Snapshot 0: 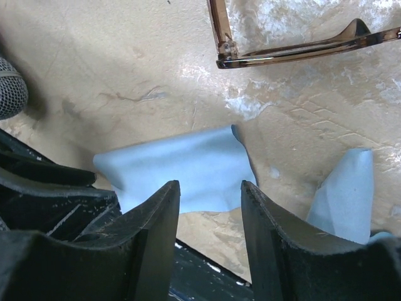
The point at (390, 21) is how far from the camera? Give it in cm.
12.6 cm
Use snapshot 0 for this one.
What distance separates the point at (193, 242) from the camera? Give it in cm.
24.2 cm
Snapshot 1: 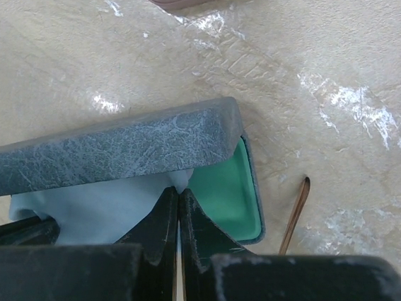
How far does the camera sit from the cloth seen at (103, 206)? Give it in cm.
18.0 cm
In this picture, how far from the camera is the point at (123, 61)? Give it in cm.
17.8 cm
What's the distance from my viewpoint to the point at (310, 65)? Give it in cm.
16.1 cm
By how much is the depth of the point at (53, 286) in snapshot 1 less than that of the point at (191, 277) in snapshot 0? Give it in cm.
22.5 cm
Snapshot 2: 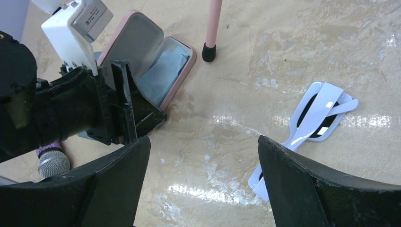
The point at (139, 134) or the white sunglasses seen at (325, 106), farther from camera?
the point at (139, 134)
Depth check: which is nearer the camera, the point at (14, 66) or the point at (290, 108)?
the point at (14, 66)
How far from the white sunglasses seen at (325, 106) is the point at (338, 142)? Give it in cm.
4.5 cm
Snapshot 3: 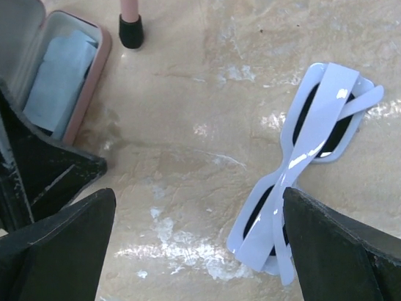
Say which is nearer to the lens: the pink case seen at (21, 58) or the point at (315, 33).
the point at (315, 33)
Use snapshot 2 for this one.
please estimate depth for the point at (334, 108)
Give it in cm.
21.0 cm
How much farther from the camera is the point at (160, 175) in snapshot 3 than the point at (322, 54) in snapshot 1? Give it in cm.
10.2 cm
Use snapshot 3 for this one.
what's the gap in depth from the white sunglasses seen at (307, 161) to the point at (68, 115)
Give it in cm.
8.4 cm
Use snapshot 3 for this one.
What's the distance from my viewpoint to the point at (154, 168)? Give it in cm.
26.2 cm
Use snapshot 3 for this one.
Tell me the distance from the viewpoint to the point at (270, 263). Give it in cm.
21.5 cm
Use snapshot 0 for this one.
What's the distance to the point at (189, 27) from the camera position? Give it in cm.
17.1 cm
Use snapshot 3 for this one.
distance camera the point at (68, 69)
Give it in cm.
28.5 cm
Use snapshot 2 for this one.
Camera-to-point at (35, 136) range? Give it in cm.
18.0 cm
